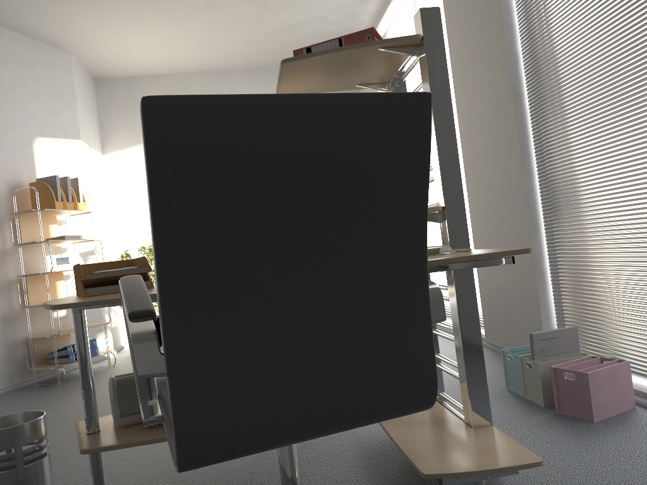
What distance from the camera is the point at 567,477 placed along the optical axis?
173 cm

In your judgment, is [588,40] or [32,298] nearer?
[588,40]

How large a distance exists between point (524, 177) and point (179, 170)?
2.60m

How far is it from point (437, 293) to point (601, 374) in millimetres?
1474

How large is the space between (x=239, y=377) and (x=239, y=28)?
5.02m

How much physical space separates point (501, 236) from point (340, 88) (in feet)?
5.18

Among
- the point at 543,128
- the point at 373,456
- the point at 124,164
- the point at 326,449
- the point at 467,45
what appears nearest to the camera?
the point at 373,456

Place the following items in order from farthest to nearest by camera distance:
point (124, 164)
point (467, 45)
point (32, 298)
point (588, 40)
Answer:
point (124, 164) → point (32, 298) → point (467, 45) → point (588, 40)

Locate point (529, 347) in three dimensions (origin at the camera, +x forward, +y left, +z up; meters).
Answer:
(2.75, -1.01, -0.52)

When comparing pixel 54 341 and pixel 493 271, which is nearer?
pixel 493 271

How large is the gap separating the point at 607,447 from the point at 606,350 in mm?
812

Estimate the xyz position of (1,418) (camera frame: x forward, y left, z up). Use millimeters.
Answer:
(1882, 1081, -591)

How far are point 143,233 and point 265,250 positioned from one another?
5694 mm

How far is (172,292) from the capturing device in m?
0.87

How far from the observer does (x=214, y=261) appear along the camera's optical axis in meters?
0.89

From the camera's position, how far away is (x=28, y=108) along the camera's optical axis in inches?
193

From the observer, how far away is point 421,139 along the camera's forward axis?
980mm

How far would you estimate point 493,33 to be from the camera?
126 inches

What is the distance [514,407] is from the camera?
2.47 metres

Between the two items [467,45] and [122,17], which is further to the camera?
[122,17]

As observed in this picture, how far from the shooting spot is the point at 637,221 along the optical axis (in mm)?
2308

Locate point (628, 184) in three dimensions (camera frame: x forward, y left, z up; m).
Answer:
(2.34, -1.28, 0.24)

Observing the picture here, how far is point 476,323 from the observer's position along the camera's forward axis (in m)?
1.89
